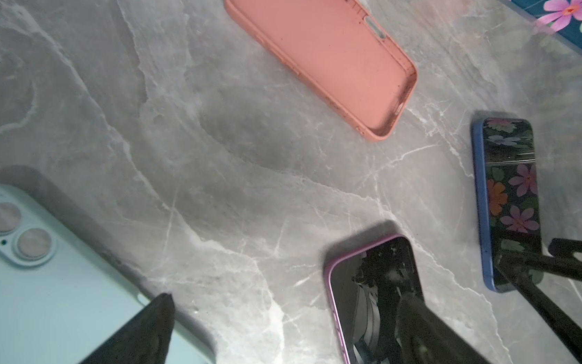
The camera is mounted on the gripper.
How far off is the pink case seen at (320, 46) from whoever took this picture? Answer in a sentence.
The distance from the camera to the pink case seen at (320, 46) is 17.0 cm.

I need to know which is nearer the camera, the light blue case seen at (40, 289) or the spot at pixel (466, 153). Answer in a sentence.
In this photo, of the light blue case seen at (40, 289) and the spot at pixel (466, 153), the one closer to the camera is the light blue case seen at (40, 289).

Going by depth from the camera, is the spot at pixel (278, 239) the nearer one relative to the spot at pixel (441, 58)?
Yes

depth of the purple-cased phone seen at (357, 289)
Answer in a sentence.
From the lens, the purple-cased phone seen at (357, 289) is about 16.1 cm away.

